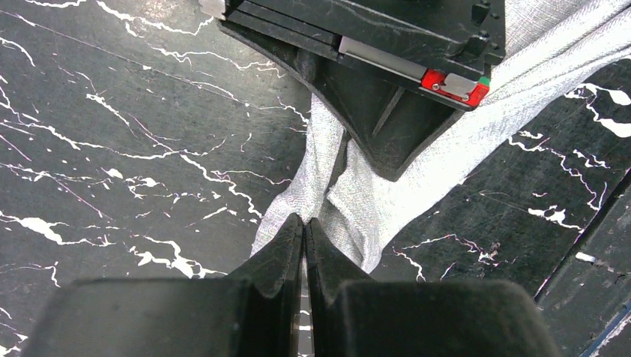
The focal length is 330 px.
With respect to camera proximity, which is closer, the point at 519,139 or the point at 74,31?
the point at 74,31

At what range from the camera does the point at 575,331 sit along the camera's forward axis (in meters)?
0.254

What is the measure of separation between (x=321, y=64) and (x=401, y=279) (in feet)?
0.539

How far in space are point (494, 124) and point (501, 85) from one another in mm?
20

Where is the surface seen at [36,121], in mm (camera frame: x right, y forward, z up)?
(-166, 187, 34)

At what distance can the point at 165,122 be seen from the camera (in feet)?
0.622

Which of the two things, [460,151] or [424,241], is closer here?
[460,151]

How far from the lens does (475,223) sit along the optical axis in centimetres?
21.7

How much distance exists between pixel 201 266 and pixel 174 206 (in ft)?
0.156

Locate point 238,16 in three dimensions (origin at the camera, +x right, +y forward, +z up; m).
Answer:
(-0.027, 0.113, 0.057)

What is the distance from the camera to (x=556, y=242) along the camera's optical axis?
22.4 cm

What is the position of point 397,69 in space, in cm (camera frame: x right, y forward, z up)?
(2.7, 10.7, 3.6)

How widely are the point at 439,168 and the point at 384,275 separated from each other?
3.49 inches

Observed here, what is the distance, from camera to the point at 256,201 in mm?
208

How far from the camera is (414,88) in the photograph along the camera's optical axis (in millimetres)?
109

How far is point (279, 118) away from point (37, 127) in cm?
14.5

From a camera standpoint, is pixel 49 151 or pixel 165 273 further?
pixel 165 273

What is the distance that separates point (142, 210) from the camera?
20.8 centimetres

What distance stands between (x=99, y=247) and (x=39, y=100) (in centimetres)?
9.9

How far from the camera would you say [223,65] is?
180 mm

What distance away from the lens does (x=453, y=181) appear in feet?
0.641
